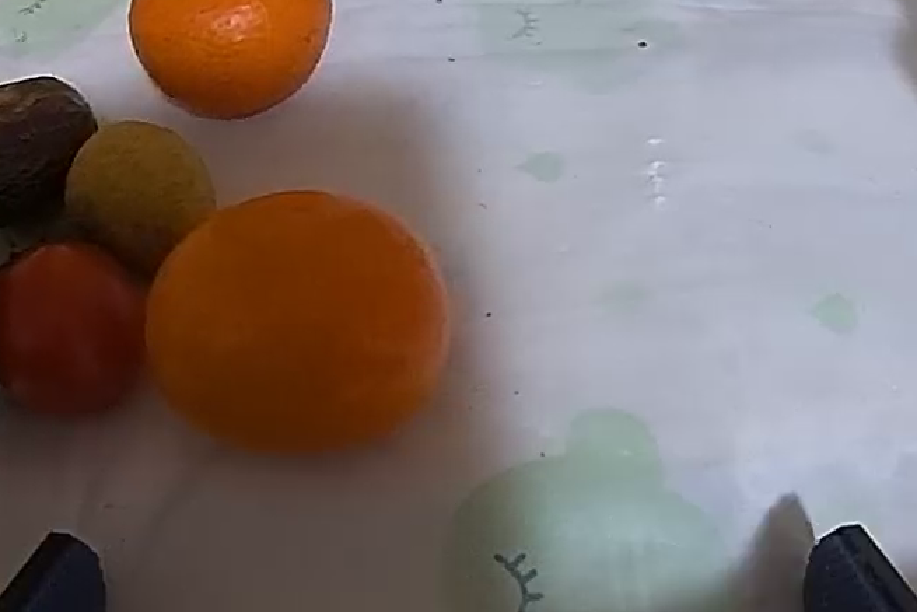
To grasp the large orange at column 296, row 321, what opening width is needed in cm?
4
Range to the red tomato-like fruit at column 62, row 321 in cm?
12
